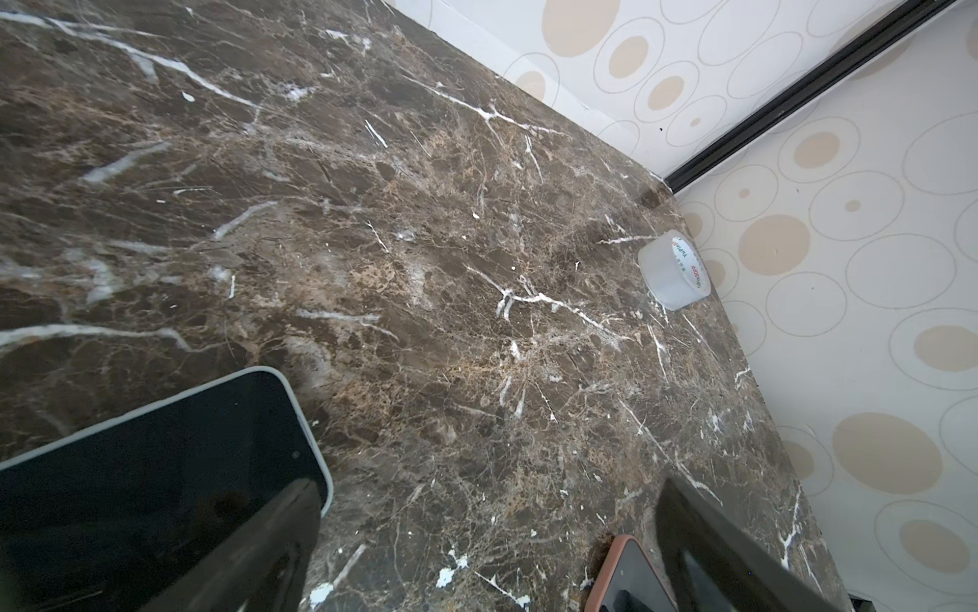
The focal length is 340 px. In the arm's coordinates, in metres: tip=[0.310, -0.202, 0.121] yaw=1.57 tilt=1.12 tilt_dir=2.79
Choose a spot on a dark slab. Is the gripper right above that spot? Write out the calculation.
Dark slab: pixel (222, 232)
Spot straight below the gripper: (351, 515)
Gap right in the picture ≈ -0.094 m
Gap up in the picture ≈ 0.125 m
Picture right, in the arm's axes = (cos(yaw), sin(yaw)) = (cos(1.57), sin(1.57)) = (0.001, 1.000)
Picture up, in the arm's axes = (-sin(yaw), cos(yaw)) = (-1.000, 0.001)
Move = gap right · picture right + gap up · picture up = -0.094 · (0.001, 1.000) + 0.125 · (-1.000, 0.001) = (-0.125, -0.094) m
Target = tip + move = (0.310, -0.202) + (-0.125, -0.094) = (0.185, -0.296) m
Length of the move = √((-0.125)² + (-0.094)²) = 0.156 m
Lined up (within 0.02 m)? 0.156 ≥ 0.02, so no
